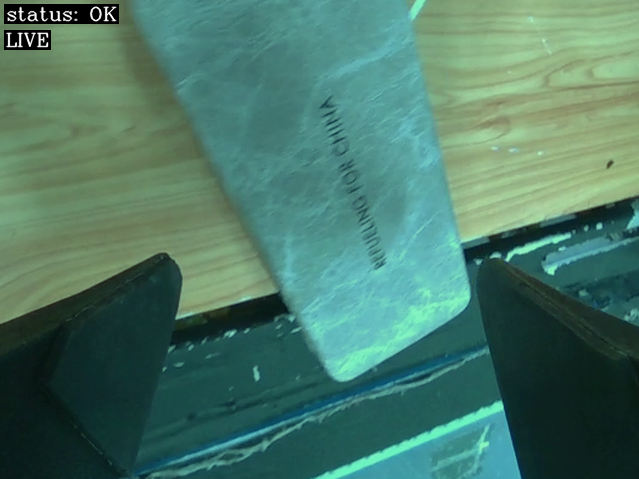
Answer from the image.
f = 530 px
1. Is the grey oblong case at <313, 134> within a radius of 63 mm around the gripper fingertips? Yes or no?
yes
